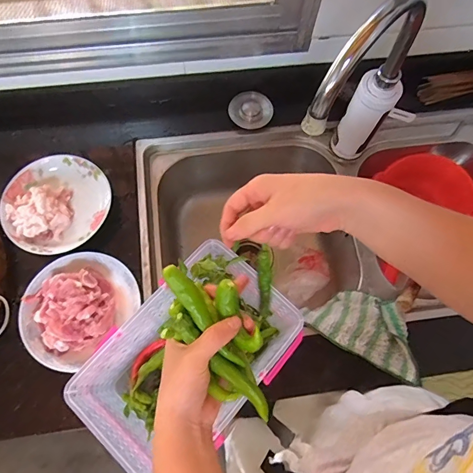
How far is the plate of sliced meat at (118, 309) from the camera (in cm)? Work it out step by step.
Edges: (28, 353), (121, 261)
True span ≈ 19.8 cm
Span in pixels = √((121 − 28)² + (353 − 261)²) = 131 px
Focal length ≈ 380 px
Depth = focal length × true span / span in pixels = 380 × 19.8 / 131 = 57.4 cm
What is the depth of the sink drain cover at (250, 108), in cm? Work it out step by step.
Edges: (227, 110), (273, 110)
True span ≈ 9.0 cm
Span in pixels = 273 − 227 = 46 px
Depth = focal length × true span / span in pixels = 380 × 9.0 / 46 = 74.3 cm
